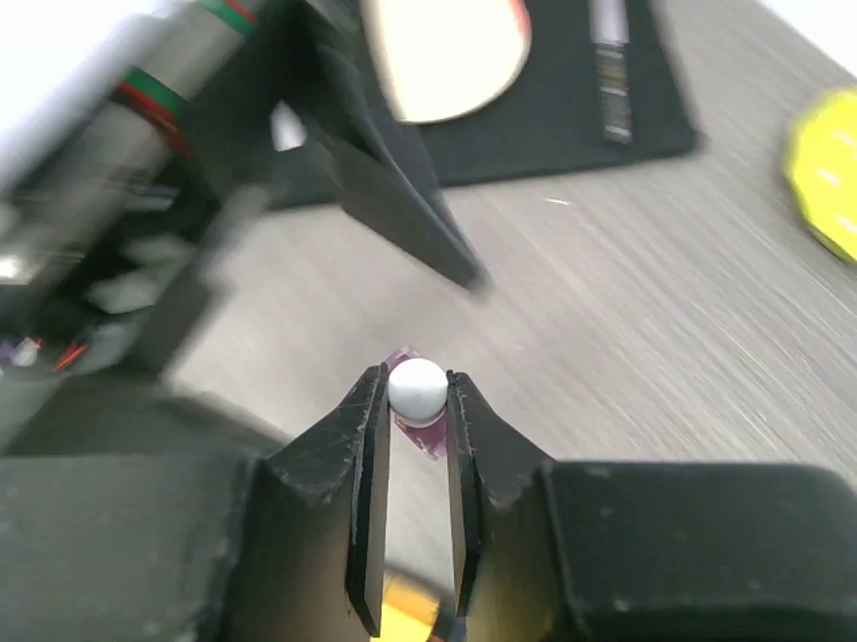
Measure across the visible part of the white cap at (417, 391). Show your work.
True size: about 1.7 cm
Edge pixels: (417, 359), (417, 427)
Size in the image = 427 - 359 = 68 px
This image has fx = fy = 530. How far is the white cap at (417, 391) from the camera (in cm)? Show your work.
Distance = focal length * true size / size in the image = 530 * 1.7 / 68 = 13.2 cm
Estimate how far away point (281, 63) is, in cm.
12.3
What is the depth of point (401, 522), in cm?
41.6
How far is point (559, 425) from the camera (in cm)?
43.3
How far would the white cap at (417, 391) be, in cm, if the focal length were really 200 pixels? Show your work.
Distance = focal length * true size / size in the image = 200 * 1.7 / 68 = 5.0 cm
